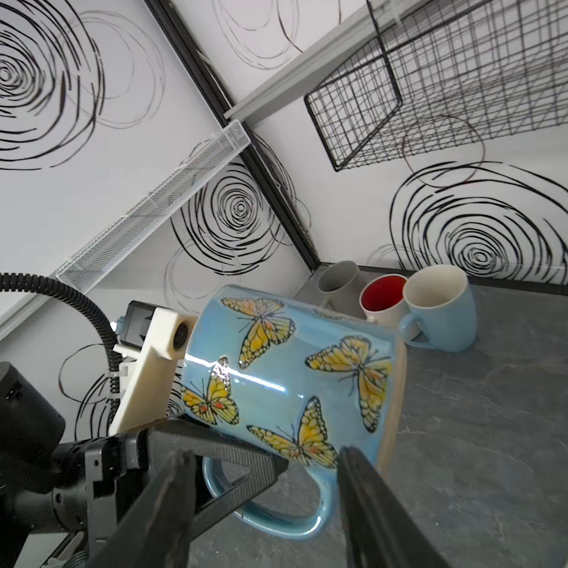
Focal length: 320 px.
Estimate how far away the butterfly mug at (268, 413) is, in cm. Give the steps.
True span ≈ 11.3 cm
Endpoints: (181, 391), (393, 445)
Span in pixels = sqrt((393 - 181)^2 + (445 - 391)^2) = 219 px
Depth = focal length * true span / span in pixels = 320 * 11.3 / 219 = 16.5 cm
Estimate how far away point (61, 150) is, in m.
0.593
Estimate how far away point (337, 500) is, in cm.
16.9
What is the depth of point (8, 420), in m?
0.197
